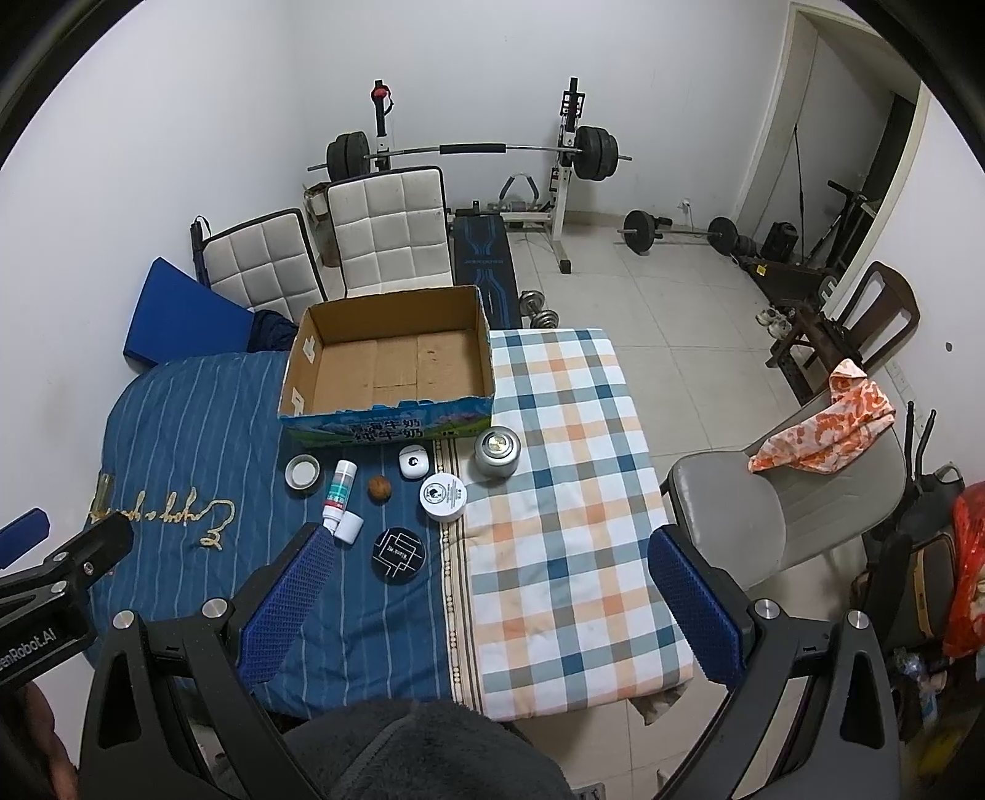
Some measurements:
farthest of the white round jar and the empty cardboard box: The empty cardboard box
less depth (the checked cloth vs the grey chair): The checked cloth
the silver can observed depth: 21 inches
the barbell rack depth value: 58 inches
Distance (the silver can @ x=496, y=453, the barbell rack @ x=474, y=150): 64 inches
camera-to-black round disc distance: 19 inches
